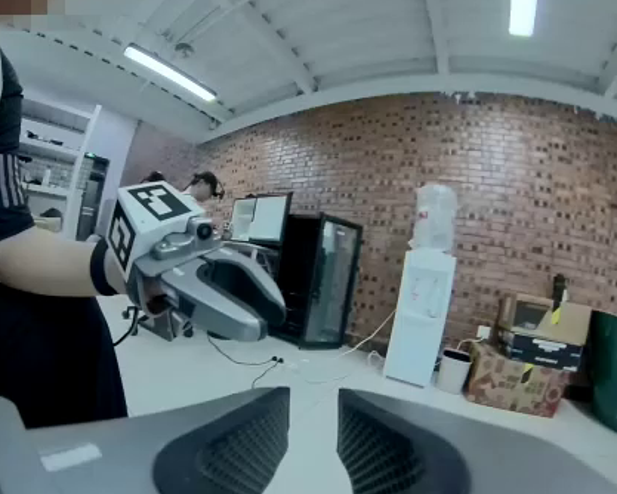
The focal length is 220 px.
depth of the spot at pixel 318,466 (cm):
50.7
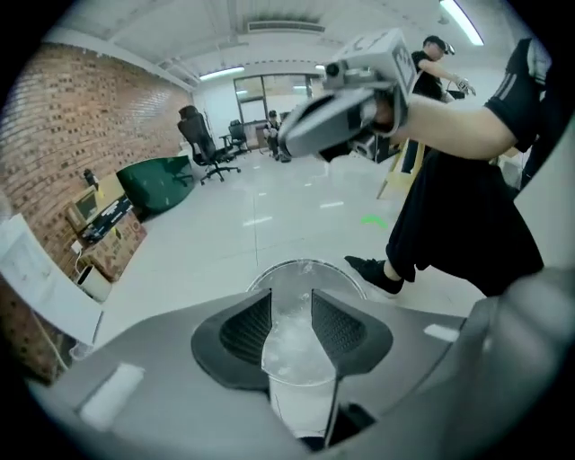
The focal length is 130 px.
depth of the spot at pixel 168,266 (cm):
68.4
